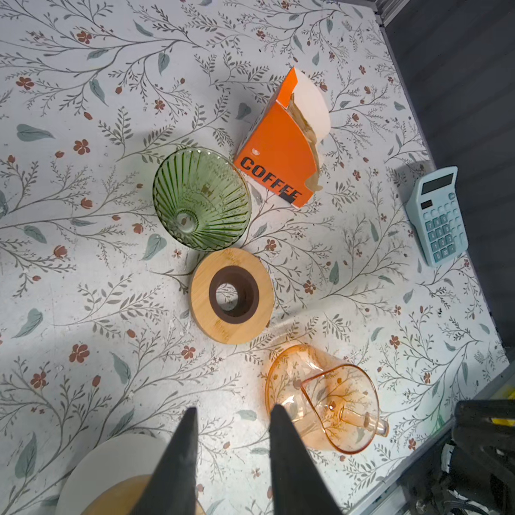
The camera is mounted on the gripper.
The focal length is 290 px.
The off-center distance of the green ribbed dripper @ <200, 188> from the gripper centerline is 0.032 metres left.
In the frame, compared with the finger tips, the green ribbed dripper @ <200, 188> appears higher.
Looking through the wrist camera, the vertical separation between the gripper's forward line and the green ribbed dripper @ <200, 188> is 0.010 metres up.
